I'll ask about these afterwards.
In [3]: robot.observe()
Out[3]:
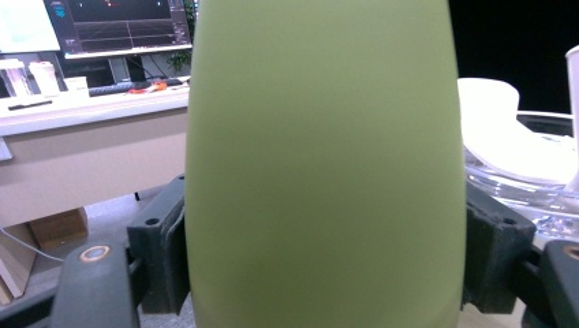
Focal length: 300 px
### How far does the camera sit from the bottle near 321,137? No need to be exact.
5 cm

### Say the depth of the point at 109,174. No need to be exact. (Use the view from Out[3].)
128 cm

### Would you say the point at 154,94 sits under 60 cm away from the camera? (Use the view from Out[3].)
nope

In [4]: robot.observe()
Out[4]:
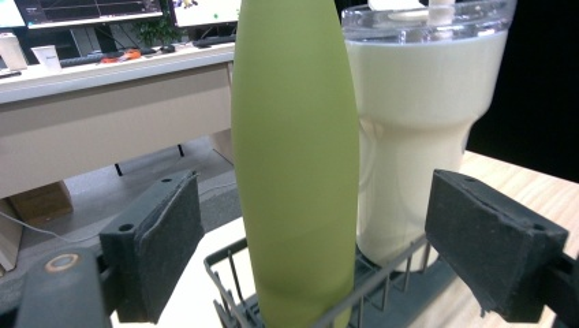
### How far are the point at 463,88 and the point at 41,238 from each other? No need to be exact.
191 cm

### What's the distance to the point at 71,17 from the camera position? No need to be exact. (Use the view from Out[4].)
138 cm

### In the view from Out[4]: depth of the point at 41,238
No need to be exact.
147 cm

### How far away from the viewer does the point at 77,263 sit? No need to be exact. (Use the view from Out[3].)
6 cm

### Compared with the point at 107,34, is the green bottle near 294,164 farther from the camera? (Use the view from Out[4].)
nope

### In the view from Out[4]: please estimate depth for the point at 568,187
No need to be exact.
42 cm

